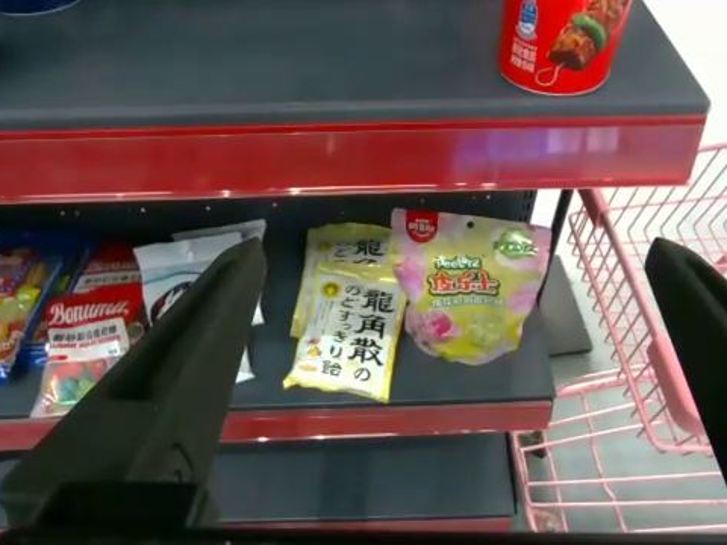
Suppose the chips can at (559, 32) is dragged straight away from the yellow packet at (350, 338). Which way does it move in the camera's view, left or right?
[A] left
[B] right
B
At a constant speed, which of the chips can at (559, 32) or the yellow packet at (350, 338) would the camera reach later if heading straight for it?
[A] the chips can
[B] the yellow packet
B
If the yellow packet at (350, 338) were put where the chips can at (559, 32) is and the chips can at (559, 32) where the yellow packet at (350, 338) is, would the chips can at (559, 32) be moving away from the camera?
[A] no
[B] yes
B
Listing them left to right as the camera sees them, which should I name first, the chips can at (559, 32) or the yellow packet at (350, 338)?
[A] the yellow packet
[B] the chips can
A
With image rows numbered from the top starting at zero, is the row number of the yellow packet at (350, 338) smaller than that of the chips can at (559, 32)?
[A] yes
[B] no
B
